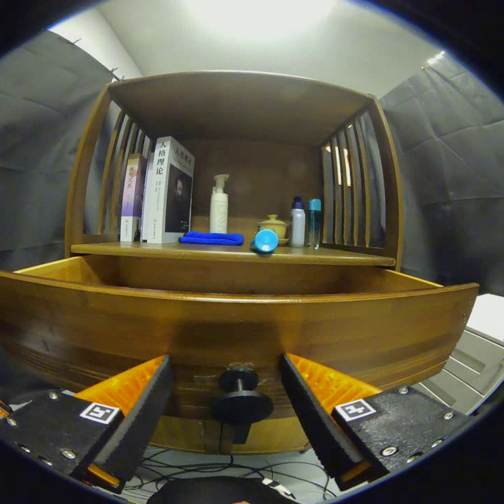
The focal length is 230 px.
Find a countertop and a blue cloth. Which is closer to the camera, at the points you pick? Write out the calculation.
Countertop: at (162, 249), depth ≈ 31.3 cm
Blue cloth: at (211, 239), depth ≈ 50.5 cm
Comparison: 31.3 < 50.5
Answer: countertop
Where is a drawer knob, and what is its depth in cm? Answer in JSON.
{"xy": [241, 396], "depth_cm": 10.7}
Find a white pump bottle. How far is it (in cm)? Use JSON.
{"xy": [219, 204], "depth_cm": 54.5}
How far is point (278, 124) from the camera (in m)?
0.49
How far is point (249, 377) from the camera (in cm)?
13.3
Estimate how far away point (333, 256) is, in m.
0.31
